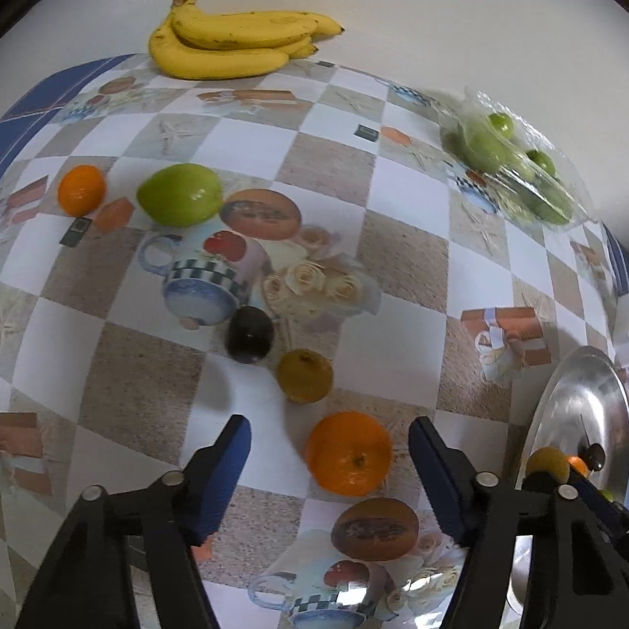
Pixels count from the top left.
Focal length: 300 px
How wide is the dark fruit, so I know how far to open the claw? Approximately 22 millimetres.
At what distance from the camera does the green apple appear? Approximately 134 millimetres.
